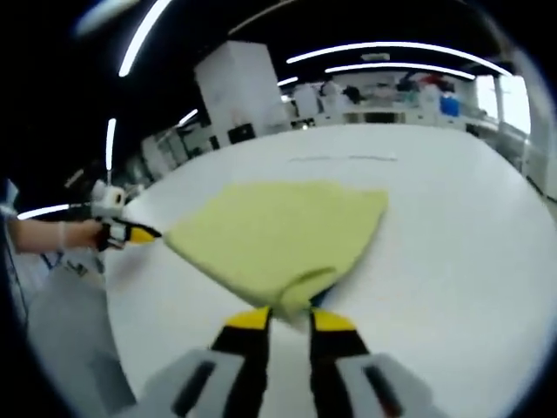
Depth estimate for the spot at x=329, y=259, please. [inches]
~6.5 in.
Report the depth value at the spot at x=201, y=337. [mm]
~135 mm.
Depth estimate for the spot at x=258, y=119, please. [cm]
~252.4 cm.
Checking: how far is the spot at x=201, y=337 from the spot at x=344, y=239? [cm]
~17.4 cm.
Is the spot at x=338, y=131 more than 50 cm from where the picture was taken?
Yes.
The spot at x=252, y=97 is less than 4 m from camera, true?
Yes.
